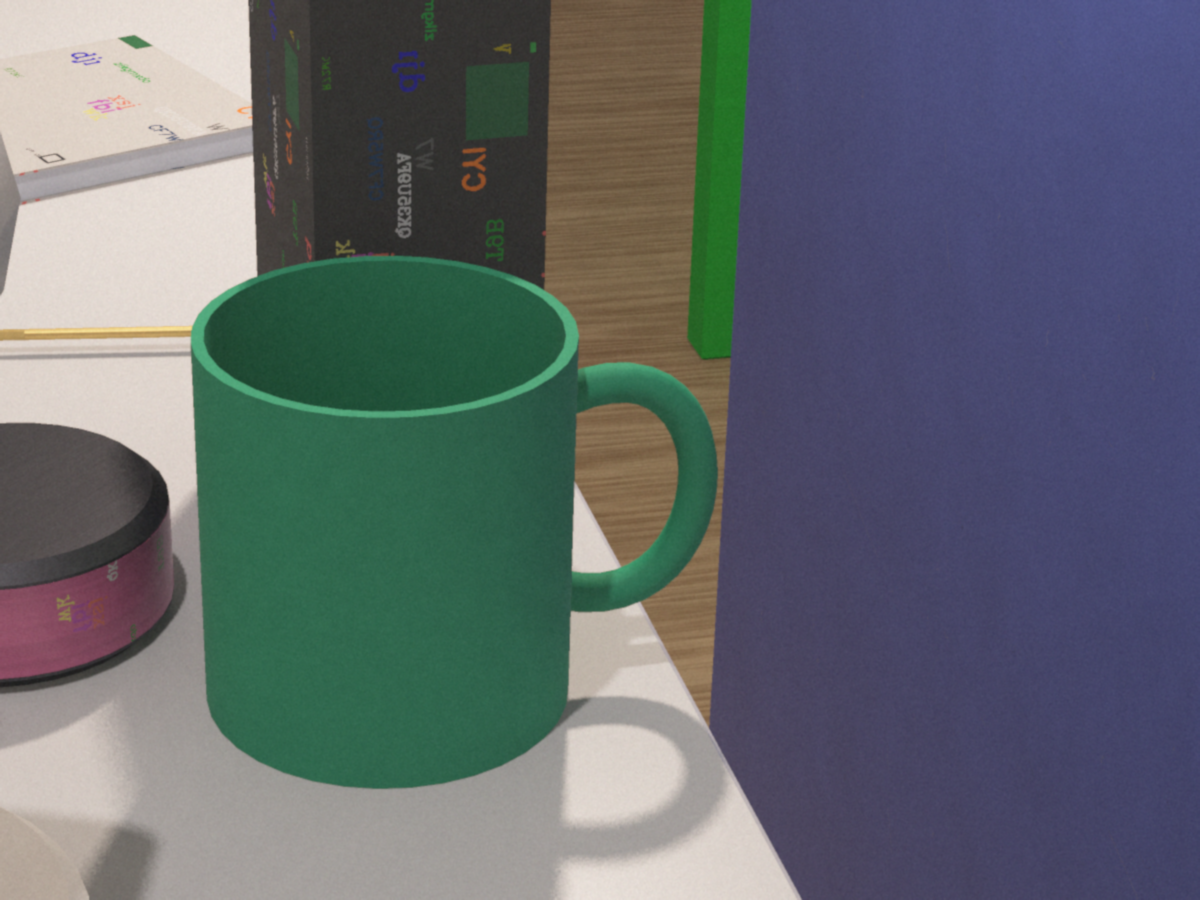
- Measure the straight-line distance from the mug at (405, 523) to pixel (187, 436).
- about 0.207 m
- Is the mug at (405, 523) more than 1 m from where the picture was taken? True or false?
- false
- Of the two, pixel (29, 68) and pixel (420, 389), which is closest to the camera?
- pixel (420, 389)
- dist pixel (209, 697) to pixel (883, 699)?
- about 0.734 m
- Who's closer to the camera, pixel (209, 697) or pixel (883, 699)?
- pixel (209, 697)
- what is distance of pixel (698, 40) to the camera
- about 3.278 m
